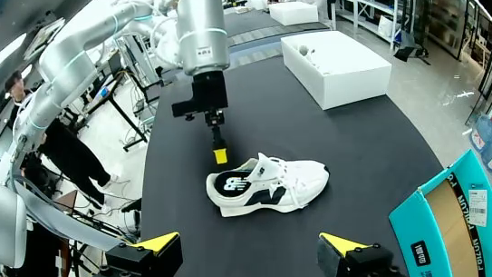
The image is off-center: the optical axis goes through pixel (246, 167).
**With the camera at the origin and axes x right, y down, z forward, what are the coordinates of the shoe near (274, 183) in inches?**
(2.1, 1.4, 16.3)

